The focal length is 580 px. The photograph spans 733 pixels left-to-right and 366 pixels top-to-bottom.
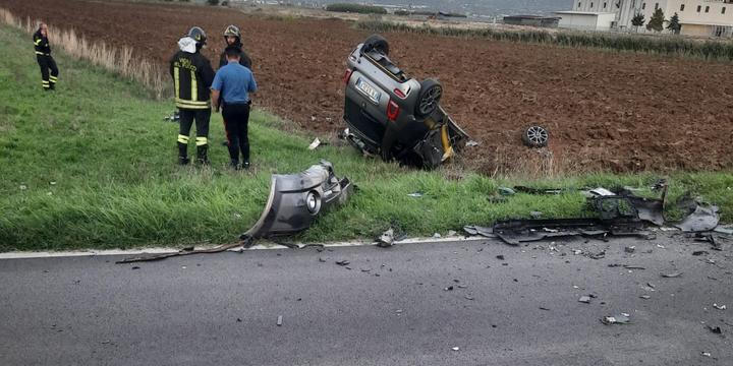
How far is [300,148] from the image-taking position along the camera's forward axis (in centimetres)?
915

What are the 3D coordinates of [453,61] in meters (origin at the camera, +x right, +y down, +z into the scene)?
(3.65, -5.11, 24.30)

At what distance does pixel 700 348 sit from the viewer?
368 centimetres

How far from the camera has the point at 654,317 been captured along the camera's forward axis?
4.07 metres

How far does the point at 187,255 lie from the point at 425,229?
2.18 metres

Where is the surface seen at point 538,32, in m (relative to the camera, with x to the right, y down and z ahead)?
(12.00, -10.58, 40.50)

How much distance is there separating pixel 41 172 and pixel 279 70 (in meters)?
12.1

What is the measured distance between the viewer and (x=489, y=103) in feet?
46.0

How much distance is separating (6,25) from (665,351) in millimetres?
29432

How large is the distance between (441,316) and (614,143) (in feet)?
25.5

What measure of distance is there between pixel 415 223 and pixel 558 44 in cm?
3657

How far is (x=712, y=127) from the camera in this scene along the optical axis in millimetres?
12250

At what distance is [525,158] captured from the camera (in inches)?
368

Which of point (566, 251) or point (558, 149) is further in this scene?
point (558, 149)

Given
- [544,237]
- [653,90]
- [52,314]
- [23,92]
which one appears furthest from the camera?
[653,90]

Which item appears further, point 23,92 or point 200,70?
point 23,92

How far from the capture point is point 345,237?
5.28m

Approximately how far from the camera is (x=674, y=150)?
32.6 feet

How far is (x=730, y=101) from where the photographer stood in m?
16.4

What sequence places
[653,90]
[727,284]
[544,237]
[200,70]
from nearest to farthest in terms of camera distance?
[727,284] → [544,237] → [200,70] → [653,90]

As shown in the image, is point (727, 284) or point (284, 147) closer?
point (727, 284)

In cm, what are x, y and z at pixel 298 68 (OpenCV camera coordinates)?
(-224, -380, 1919)

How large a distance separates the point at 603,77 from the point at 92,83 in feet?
55.2
